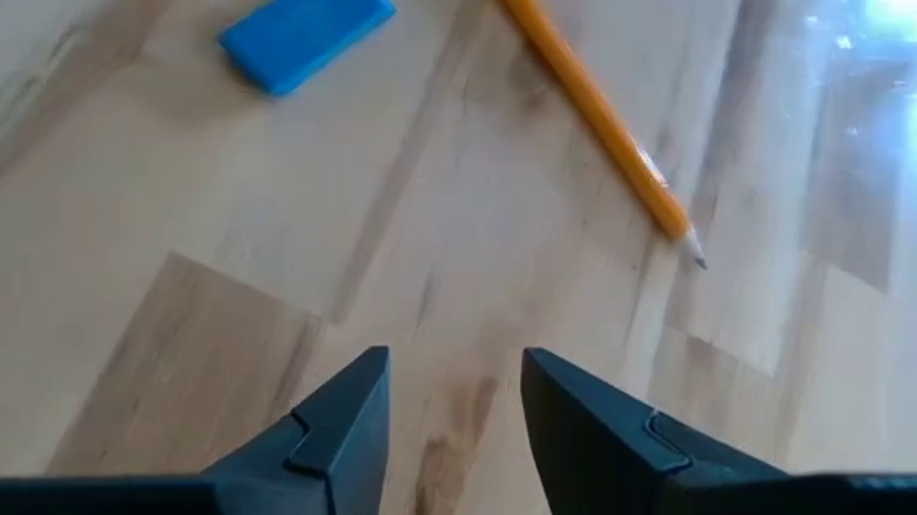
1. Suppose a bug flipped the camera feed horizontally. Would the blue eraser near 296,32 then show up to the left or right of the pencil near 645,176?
Right
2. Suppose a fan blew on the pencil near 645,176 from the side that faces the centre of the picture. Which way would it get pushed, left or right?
Right
